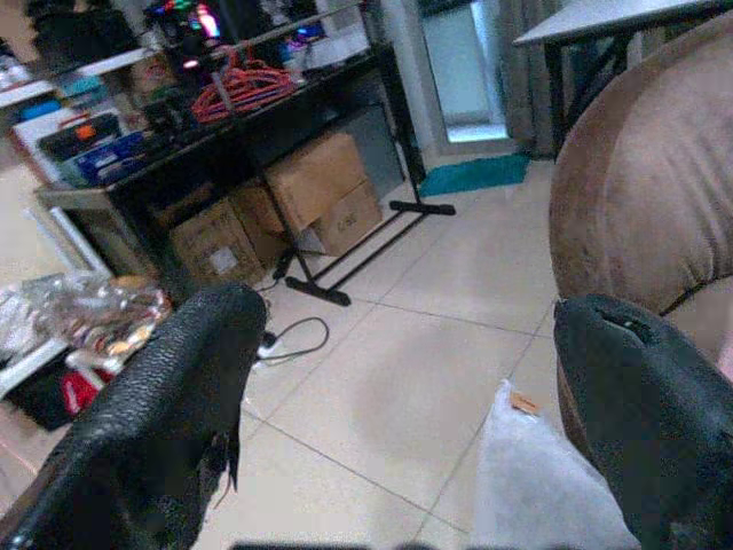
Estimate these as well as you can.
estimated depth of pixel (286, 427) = 1.27 meters
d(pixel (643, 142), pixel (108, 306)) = 1.35 meters
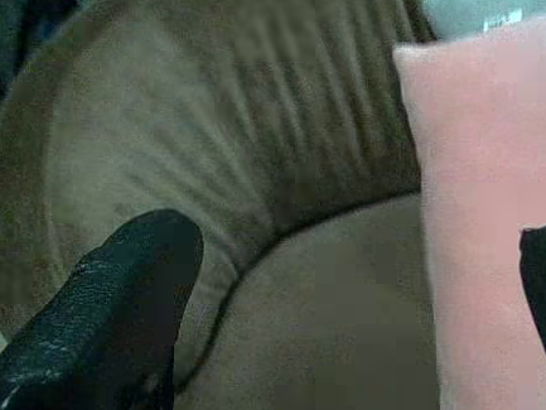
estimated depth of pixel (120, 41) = 0.57 meters
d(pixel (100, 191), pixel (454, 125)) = 0.33 meters
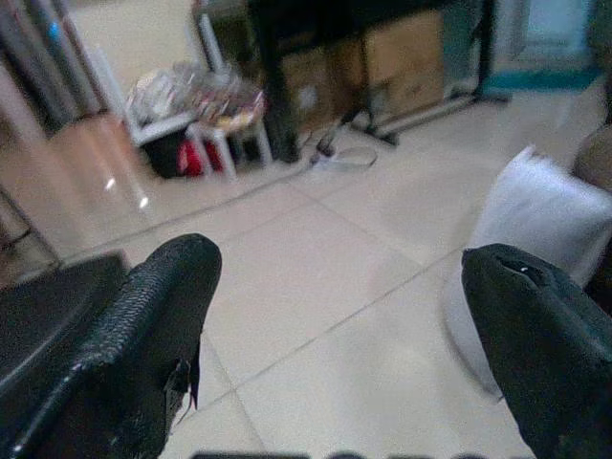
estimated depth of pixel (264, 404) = 0.81 meters
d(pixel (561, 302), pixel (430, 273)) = 0.99 meters
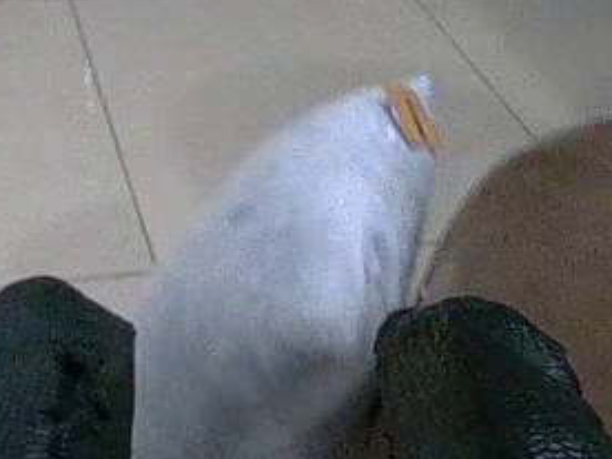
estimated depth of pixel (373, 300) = 0.43 meters
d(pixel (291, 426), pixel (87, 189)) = 0.60 meters
